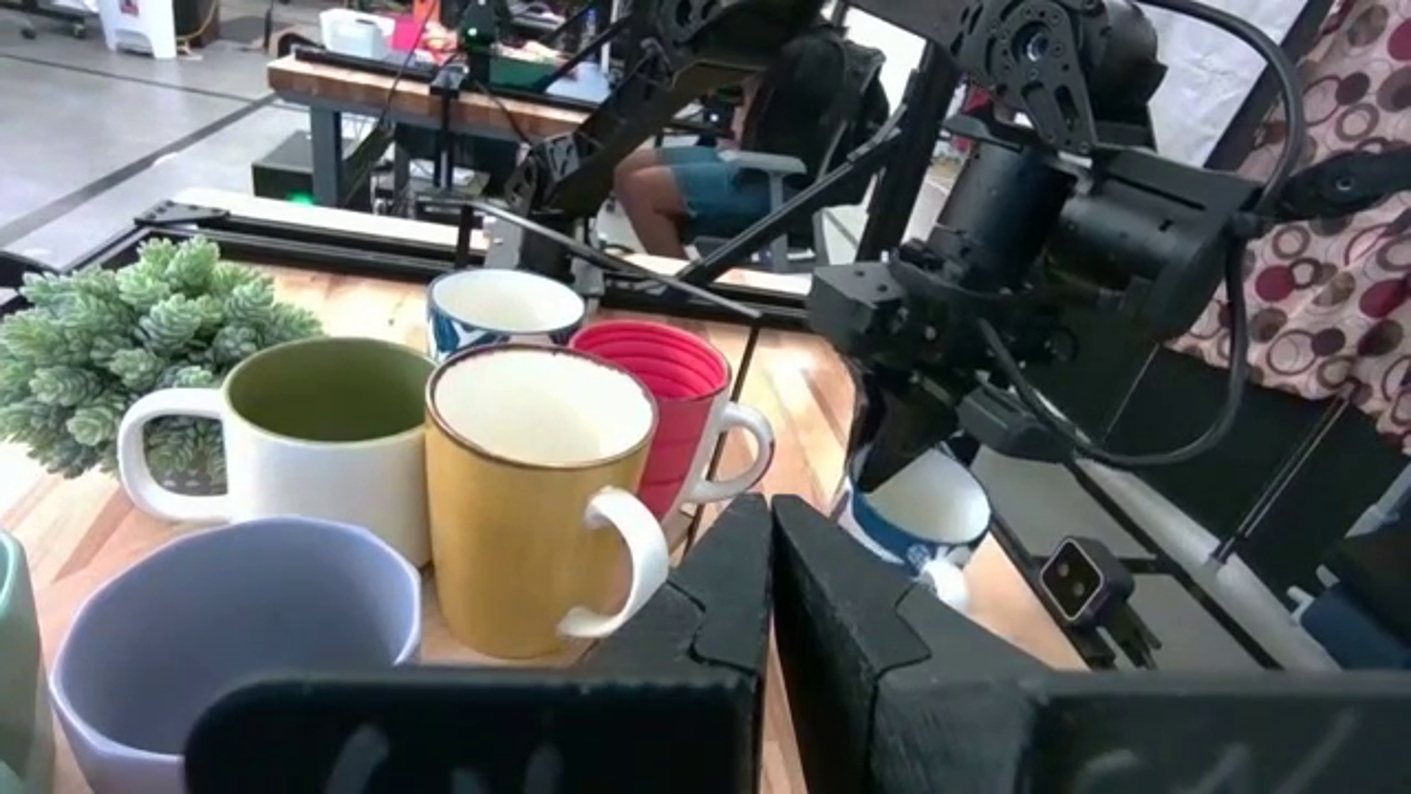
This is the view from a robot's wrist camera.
- Considering only horizontal position, should the blue-patterned white mug near x=492, y=307 be moved right or left to be centred in the frame?
A. right B. left
- A
- what's the camera-frame offset from the red-pink mug near x=664, y=353 to the blue-patterned white mug near x=492, y=307 (left/right, up/down, forward/back)?
A. left by 9cm, down by 3cm and back by 1cm B. left by 9cm, up by 3cm and back by 1cm C. right by 9cm, up by 3cm and back by 1cm D. right by 9cm, down by 3cm and back by 1cm
- B
